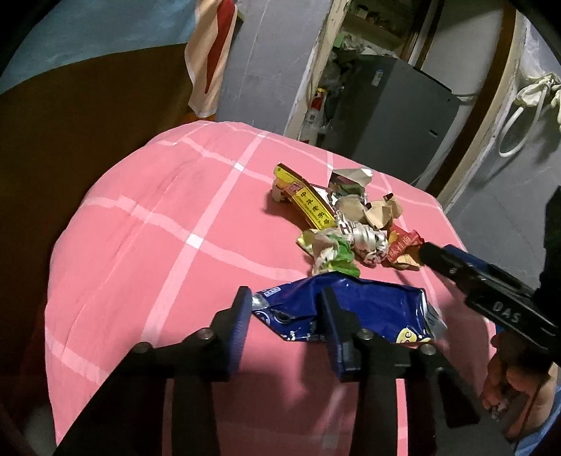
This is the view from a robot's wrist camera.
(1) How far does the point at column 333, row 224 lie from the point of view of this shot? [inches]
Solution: 6.5 inches
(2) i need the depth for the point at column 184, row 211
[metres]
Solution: 0.144 metres
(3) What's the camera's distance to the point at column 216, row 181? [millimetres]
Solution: 181 millimetres
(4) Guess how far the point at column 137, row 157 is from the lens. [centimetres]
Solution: 16.3 centimetres
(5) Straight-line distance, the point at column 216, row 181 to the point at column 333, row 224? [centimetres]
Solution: 10.5 centimetres
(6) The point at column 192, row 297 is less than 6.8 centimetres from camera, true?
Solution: no
